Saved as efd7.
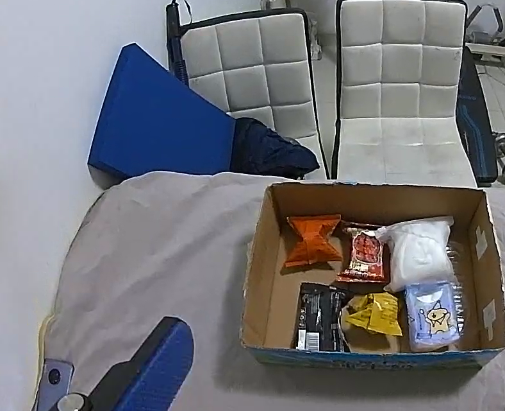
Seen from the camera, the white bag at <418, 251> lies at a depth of 0.525 m.
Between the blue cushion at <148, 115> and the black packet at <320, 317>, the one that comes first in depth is the black packet.
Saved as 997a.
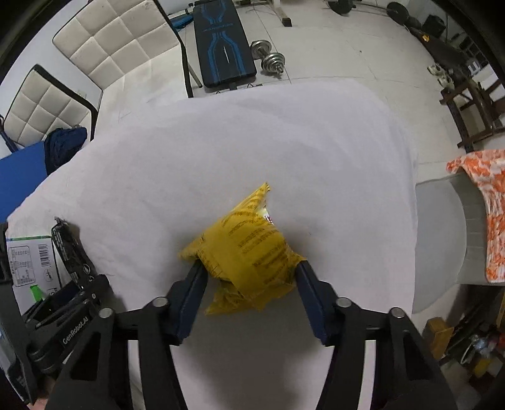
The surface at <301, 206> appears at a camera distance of 0.136 m.
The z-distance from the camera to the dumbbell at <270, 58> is 0.763 m.
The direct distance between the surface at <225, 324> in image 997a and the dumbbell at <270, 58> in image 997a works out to 1.095 m.
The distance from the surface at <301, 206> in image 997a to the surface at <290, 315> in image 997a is 0.086 m.
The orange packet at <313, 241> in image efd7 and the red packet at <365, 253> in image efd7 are 0.082 m apart.
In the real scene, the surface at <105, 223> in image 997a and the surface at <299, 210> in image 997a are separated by 0.178 m, point to point.
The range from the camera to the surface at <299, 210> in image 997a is 0.136 m.
